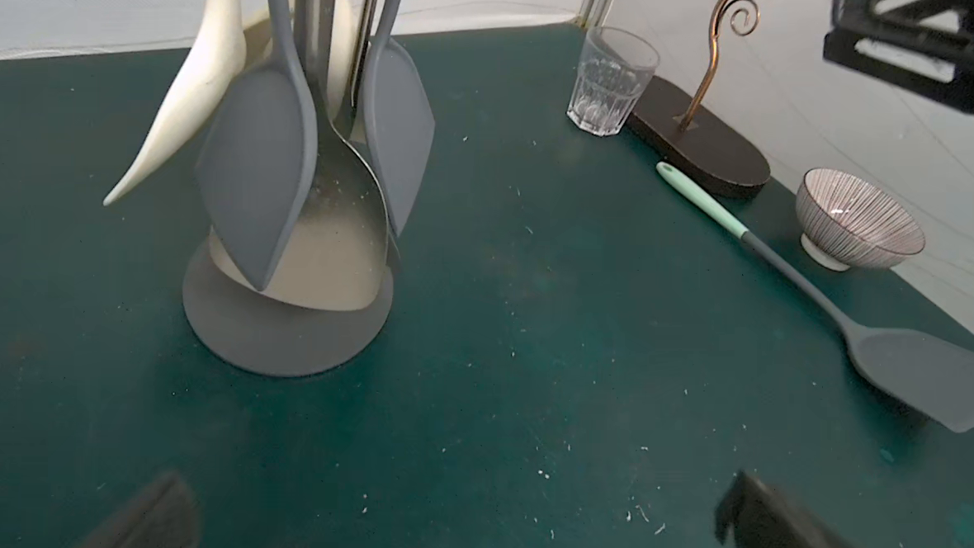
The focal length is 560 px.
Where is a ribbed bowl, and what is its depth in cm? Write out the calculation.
Location: (858, 210)
Opposite edges: (798, 219), (914, 219)
Apparent span = 914 - 798 = 116 px
Physical span ≈ 11.7 cm
Distance = focal length * physical span / apparent span = 560 * 11.7 / 116 = 56.5 cm
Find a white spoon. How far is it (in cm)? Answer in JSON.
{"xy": [215, 59], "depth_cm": 26.2}
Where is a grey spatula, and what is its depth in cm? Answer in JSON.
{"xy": [935, 375], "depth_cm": 42.6}
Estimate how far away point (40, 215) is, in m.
0.375
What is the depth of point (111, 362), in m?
0.316
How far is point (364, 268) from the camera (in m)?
0.303
